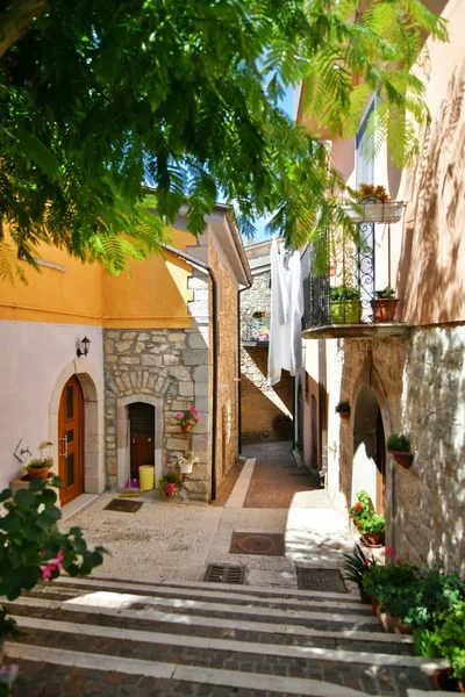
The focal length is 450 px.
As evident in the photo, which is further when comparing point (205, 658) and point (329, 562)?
point (329, 562)

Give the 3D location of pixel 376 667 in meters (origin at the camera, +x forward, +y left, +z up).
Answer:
(2.56, -0.82, -1.81)

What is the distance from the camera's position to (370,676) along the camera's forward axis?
2.49m

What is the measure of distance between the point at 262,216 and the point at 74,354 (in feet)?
18.7

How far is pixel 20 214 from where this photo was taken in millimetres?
3268

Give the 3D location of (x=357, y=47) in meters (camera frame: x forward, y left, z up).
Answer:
(2.04, -0.57, 1.37)

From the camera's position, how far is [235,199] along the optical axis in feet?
9.36

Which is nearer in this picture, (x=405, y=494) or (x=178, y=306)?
(x=405, y=494)

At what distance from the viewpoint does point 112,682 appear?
2293 millimetres

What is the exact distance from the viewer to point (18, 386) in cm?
623

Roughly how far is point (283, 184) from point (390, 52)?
807 millimetres

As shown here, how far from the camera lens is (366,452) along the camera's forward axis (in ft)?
21.9

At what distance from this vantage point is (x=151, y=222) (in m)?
3.95

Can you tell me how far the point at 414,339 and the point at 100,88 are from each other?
10.5 feet

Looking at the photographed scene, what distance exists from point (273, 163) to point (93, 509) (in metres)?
6.92

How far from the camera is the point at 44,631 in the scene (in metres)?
2.89

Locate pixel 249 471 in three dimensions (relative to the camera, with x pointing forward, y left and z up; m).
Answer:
(11.83, -0.44, -3.22)

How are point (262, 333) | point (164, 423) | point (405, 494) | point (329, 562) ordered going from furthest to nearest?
point (262, 333), point (164, 423), point (329, 562), point (405, 494)

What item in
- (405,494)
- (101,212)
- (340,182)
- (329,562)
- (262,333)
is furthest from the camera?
(262,333)

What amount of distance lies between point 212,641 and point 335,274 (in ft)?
20.6

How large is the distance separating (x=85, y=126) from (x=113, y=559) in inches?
213

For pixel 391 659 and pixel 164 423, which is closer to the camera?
pixel 391 659

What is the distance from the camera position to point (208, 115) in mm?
2041
